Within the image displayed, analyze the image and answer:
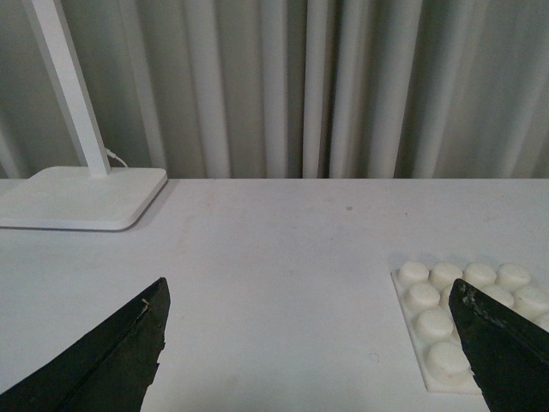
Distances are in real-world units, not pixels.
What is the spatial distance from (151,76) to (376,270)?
432 mm

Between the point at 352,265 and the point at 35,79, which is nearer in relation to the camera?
the point at 352,265

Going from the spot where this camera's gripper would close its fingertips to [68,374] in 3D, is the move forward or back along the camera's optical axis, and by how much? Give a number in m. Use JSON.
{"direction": "back", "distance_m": 0.037}

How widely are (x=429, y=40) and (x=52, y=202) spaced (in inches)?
22.82

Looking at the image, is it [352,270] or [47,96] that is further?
[47,96]

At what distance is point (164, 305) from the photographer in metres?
0.096

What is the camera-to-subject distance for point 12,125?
1.825 feet

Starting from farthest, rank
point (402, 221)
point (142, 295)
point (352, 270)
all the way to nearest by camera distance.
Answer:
point (402, 221) > point (352, 270) > point (142, 295)

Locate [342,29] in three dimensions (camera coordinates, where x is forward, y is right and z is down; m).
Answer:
(0.469, 0.094, -0.250)

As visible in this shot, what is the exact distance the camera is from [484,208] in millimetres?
486

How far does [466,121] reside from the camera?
555 millimetres

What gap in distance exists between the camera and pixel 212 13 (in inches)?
18.45

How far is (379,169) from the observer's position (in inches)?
22.31

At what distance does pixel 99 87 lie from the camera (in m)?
0.545

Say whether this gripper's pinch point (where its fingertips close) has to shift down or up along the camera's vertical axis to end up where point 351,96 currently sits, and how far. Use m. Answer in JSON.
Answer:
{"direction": "up", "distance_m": 0.192}

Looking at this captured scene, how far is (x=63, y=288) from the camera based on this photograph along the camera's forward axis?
34.7 cm

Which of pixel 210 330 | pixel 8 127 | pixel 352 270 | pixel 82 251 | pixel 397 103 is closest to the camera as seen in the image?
pixel 210 330

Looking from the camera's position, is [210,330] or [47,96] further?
[47,96]

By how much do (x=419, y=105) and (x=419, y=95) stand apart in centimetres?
1.4

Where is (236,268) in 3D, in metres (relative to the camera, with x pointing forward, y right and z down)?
(0.376, -0.042, 0.064)

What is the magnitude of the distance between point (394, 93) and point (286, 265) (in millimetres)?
307

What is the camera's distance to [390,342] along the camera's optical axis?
29.5 centimetres

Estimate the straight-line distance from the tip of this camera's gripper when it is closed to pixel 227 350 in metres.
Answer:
0.217

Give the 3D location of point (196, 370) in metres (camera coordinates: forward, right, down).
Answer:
(0.273, -0.063, 0.129)

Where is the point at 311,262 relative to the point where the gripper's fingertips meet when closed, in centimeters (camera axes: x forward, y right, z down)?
(28.4, 3.4, 3.6)

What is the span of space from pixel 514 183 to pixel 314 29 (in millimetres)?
399

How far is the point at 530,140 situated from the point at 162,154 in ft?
1.997
